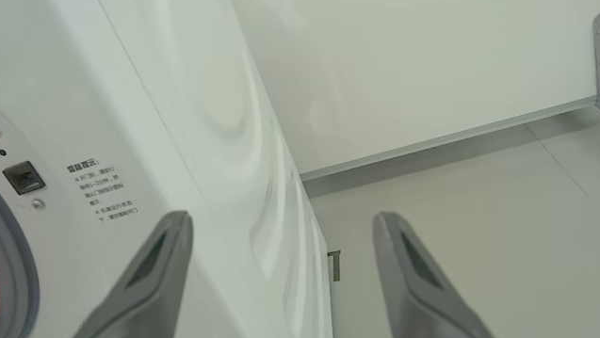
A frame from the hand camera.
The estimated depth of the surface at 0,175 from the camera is 306 millimetres.
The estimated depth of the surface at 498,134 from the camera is 1077 millimetres.
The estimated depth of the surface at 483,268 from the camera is 740 millimetres.
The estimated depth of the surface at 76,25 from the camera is 260 millimetres.
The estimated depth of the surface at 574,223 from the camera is 764 millimetres.
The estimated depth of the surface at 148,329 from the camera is 77 millimetres.
